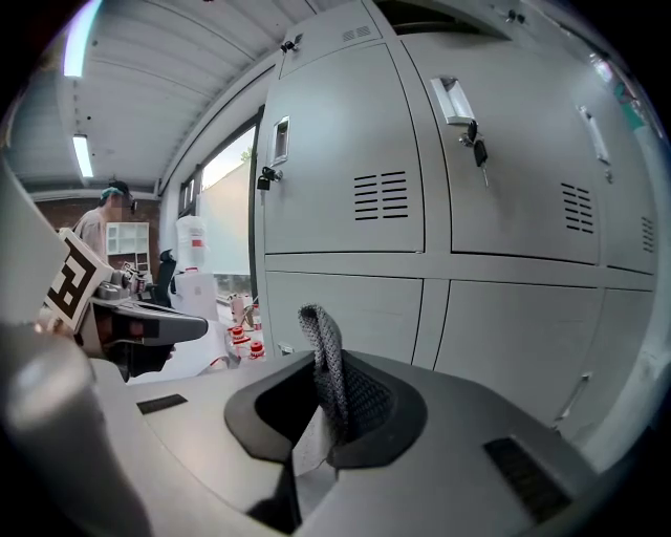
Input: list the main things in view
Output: grey lockers, keys, gripper, grey fabric, person, ceiling lights, window
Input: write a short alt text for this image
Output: Fisheye wrist-camera view of a gripper in front of grey metal cabinets, with a person in the background.
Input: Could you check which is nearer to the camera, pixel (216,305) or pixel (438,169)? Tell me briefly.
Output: The nearer one is pixel (438,169).
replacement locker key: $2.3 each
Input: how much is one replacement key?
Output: $2.3
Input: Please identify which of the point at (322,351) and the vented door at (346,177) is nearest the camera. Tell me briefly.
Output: It looks like the point at (322,351) is nearer.
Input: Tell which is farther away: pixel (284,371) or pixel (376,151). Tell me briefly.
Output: My answer is pixel (376,151).
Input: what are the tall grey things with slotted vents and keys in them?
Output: metal lockers or cabinets
